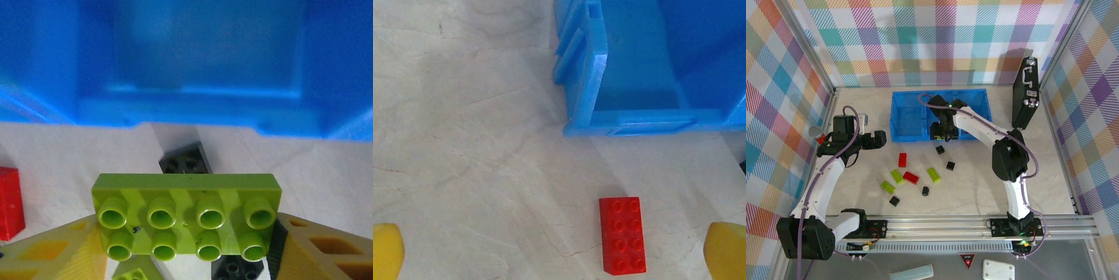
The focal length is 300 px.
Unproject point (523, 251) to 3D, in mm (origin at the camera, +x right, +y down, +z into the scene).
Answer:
(-31, 95, 259)

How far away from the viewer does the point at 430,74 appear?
0.891ft

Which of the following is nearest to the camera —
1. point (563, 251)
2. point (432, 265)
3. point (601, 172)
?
point (432, 265)

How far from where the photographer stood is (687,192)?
30.9 cm

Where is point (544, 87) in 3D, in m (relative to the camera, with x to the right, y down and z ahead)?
(-0.015, -0.052, 0.296)

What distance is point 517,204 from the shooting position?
26.6cm

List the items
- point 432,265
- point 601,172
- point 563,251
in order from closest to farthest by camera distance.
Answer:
point 432,265, point 563,251, point 601,172

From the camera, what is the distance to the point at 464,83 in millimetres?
277

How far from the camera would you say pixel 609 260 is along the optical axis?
10.28 inches

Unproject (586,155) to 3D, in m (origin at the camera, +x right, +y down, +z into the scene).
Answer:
(0.026, 0.014, 0.292)

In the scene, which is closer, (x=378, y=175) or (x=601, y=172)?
(x=378, y=175)

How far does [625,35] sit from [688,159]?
0.491ft

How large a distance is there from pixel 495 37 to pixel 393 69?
0.327ft

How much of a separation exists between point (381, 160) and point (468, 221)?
8.9cm

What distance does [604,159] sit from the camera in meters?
0.29

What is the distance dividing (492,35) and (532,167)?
0.14 m

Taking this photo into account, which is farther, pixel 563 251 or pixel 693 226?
pixel 693 226

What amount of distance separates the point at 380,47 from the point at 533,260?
0.772 feet

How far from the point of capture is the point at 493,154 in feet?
0.89

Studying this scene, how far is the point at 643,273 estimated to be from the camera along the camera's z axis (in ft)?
0.92

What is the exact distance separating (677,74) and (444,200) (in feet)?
0.88

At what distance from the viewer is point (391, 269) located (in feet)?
0.29

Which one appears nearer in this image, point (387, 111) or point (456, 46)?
point (387, 111)
